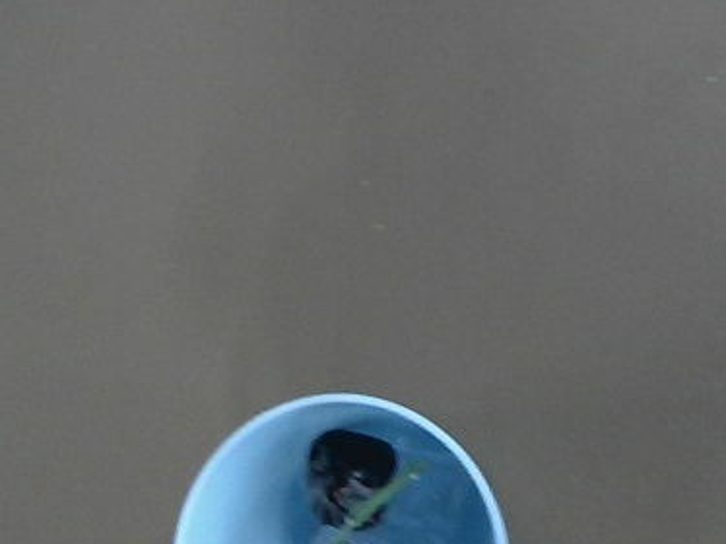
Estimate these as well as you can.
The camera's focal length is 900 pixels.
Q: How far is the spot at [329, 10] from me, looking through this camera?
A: About 0.316m.
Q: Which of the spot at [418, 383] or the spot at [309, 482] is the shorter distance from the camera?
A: The spot at [309, 482].
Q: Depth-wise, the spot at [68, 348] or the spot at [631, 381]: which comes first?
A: The spot at [631, 381].
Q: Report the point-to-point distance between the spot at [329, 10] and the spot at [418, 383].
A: About 0.135m.
